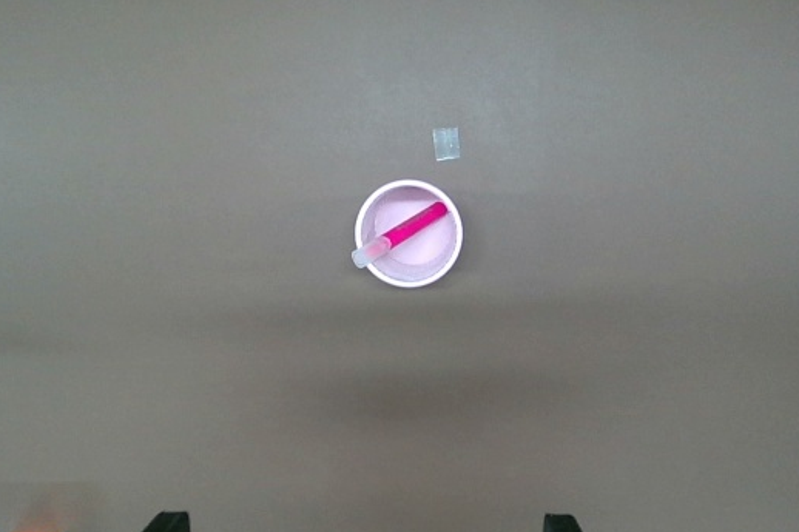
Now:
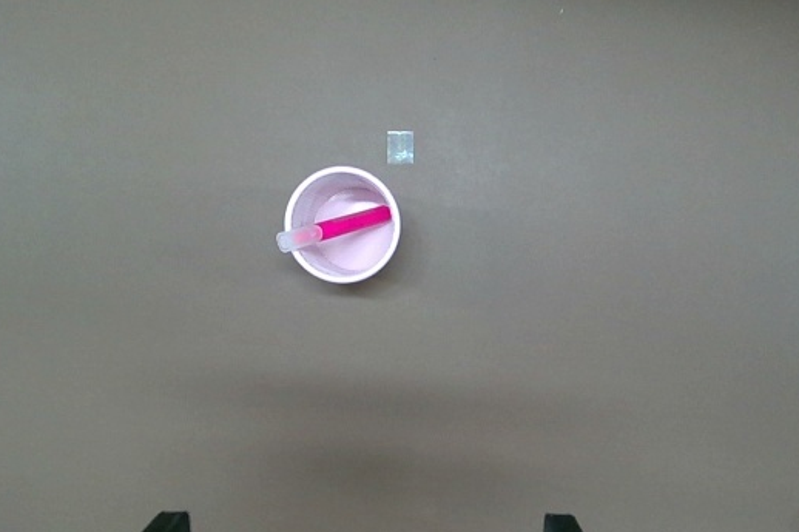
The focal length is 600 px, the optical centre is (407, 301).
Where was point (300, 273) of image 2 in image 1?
[368, 273]
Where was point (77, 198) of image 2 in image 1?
[156, 231]
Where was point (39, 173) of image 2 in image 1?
[117, 213]
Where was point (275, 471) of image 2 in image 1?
[369, 450]
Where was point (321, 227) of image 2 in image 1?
[388, 237]
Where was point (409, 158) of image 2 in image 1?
[456, 152]
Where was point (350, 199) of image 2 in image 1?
[407, 200]
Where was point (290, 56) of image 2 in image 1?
[331, 70]
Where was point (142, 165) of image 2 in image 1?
[209, 193]
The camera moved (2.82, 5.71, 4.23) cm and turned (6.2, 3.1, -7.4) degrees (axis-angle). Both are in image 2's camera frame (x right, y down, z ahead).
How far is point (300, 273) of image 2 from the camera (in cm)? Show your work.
In image 1: (368, 273)
Lens distortion: small
Without the rotation = (368, 273) rotated by (-6.2, -3.1, 7.4) degrees = (335, 331)
Parallax in y = 331 − 273 = 58 px
Pixels from centre = 331 − 301 = 30 px
Depth = (focal length × move down − pixels from centre × move ahead) ÷ parallax = (600 × 5.71 − 30 × 4.23) ÷ 58 = (3426 − 126.9) ÷ 58 = 3299.1 ÷ 58 = 56.9 cm
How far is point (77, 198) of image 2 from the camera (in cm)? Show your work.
In image 1: (156, 231)
Lens distortion: small
Without the rotation = (156, 231) rotated by (-6.2, -3.1, 7.4) degrees = (127, 261)
Parallax in y = 261 − 198 = 63 px
Pixels from centre = 261 − 301 = -40 px
Depth = (focal length × move down − pixels from centre × move ahead) ÷ parallax = (600 × 5.71 − (-40) × 4.23) ÷ 63 = (3426 − (-169.2)) ÷ 63 = 3595.2 ÷ 63 = 57.1 cm
